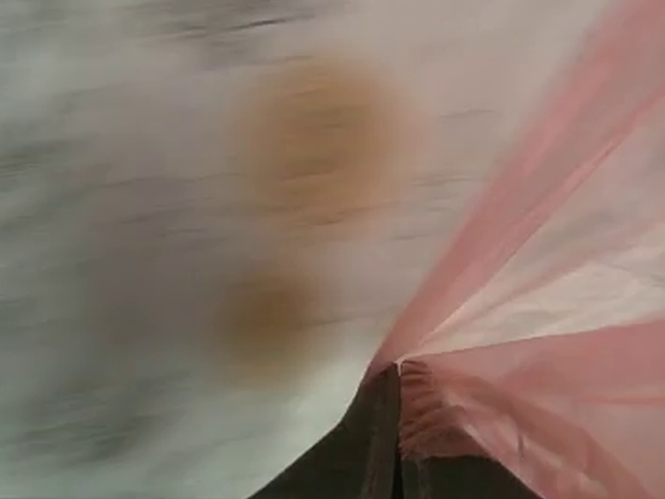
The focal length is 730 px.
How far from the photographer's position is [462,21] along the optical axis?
167mm

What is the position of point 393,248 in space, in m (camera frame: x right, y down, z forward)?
(0.015, 0.000, 0.174)

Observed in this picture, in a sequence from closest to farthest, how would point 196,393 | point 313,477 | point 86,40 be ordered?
point 313,477 → point 86,40 → point 196,393

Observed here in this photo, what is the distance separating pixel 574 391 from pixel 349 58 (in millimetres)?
108

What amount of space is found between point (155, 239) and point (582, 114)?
0.110m

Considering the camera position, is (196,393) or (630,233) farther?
(630,233)

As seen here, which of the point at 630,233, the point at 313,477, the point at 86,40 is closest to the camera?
the point at 313,477

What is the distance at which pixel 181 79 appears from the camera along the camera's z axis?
0.148 metres

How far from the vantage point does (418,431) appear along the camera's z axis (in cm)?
10.1

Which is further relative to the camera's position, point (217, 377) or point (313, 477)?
point (217, 377)

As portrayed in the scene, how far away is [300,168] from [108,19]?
47 mm

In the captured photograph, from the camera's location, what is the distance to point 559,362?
7.57 inches

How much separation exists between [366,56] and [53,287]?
0.080m

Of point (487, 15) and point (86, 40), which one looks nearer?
point (86, 40)

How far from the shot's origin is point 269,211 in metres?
0.161

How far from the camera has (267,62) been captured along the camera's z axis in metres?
0.154

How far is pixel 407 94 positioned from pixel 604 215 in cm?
6.6

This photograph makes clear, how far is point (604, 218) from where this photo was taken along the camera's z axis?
19.1 cm

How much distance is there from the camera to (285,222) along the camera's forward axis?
0.162m

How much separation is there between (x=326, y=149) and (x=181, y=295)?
0.044 meters

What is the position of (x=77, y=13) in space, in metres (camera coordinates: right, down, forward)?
(-0.046, -0.042, 0.138)

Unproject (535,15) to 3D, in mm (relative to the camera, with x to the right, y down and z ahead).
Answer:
(49, -56, 173)

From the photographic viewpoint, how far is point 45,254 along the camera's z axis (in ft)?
0.474
